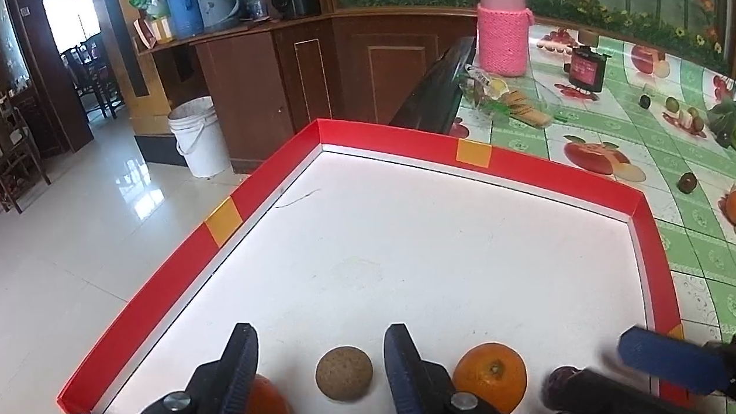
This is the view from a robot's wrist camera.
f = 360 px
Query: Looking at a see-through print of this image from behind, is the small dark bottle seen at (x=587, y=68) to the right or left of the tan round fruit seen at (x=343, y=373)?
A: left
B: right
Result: A
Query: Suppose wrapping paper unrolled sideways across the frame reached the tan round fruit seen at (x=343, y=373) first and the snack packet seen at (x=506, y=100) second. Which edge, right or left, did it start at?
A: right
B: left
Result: B
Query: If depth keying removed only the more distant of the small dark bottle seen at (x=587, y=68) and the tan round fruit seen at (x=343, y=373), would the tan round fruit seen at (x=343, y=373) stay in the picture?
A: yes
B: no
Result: A
